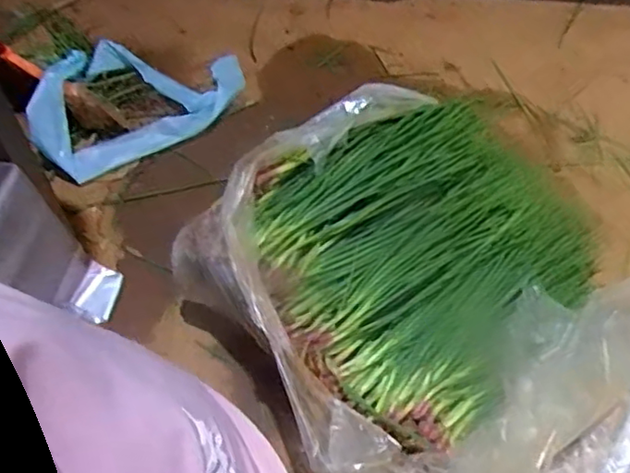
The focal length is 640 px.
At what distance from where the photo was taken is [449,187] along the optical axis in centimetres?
94.9

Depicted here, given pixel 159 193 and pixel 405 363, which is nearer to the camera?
pixel 405 363

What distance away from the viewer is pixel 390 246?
0.898 meters

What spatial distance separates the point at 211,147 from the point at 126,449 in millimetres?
1264

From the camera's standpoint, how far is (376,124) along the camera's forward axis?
1.014 metres

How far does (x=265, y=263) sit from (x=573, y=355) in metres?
0.473

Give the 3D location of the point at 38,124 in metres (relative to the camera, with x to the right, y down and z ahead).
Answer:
(-0.538, -0.218, 1.238)

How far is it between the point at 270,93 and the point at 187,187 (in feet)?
1.071

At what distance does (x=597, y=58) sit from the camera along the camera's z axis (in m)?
1.429

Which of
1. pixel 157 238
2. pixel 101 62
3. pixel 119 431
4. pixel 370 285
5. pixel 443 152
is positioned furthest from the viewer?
pixel 101 62

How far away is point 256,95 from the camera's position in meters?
1.433

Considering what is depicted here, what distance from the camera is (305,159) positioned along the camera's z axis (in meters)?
0.960

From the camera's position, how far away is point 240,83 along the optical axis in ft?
4.642

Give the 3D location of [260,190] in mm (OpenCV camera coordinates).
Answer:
(-81, -67, 934)

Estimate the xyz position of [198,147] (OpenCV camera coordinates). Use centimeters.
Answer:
(-26.0, -19.8, 141.7)

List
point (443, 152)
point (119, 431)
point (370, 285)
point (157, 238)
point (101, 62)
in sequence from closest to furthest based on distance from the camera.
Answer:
point (119, 431) → point (370, 285) → point (443, 152) → point (157, 238) → point (101, 62)

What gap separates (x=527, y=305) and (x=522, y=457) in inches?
8.65

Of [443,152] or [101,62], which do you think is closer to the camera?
[443,152]

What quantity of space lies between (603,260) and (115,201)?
892 millimetres

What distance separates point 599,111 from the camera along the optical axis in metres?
1.372

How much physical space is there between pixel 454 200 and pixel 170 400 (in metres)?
0.759

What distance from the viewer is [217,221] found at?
36.11 inches

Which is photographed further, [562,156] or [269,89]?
[269,89]
